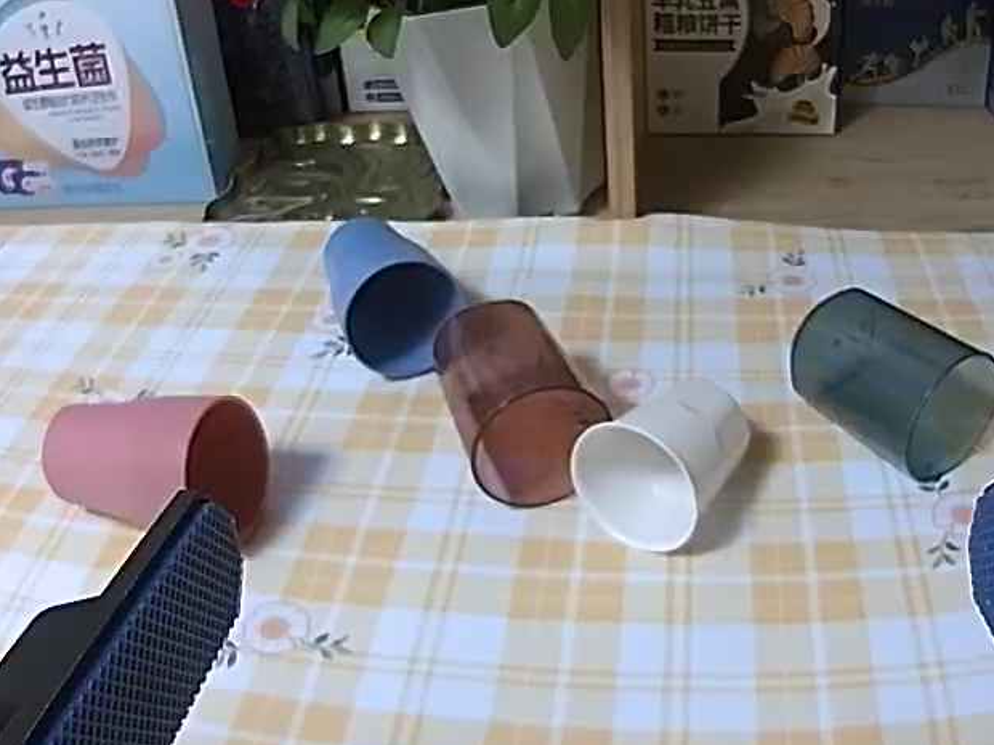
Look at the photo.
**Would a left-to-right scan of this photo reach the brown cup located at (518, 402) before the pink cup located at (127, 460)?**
no

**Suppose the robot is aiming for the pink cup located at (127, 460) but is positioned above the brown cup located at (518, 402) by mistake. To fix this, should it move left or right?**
left

